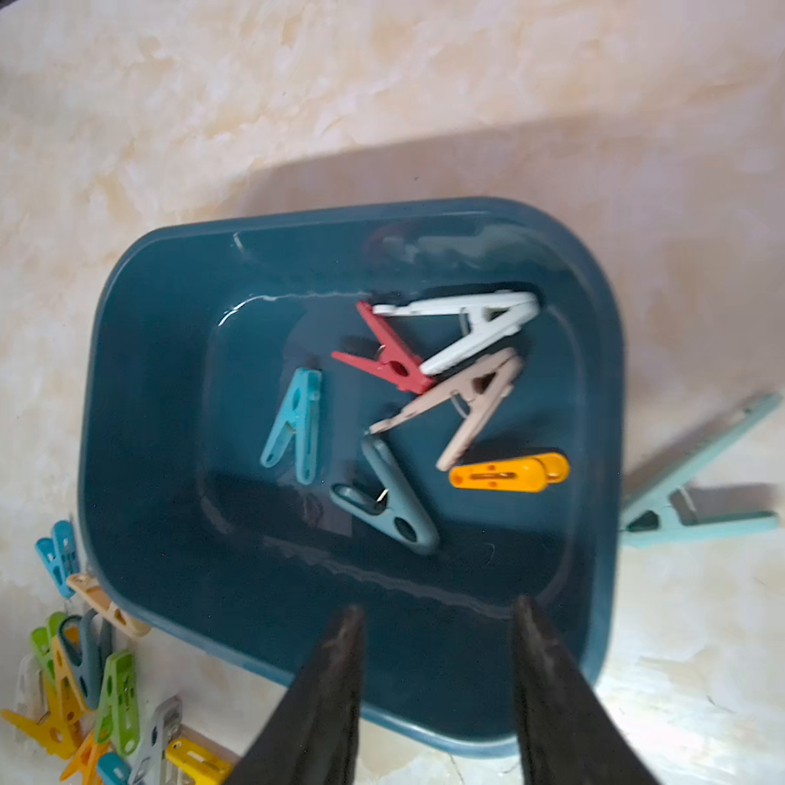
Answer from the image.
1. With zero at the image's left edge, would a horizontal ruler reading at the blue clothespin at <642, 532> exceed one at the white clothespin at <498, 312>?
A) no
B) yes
B
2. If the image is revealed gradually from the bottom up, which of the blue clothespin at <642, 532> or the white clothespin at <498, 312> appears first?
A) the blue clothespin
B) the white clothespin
A
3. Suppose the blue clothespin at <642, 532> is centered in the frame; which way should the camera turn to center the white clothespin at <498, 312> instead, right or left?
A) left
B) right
A
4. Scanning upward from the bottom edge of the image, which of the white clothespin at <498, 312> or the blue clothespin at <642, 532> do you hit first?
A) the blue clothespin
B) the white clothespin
A
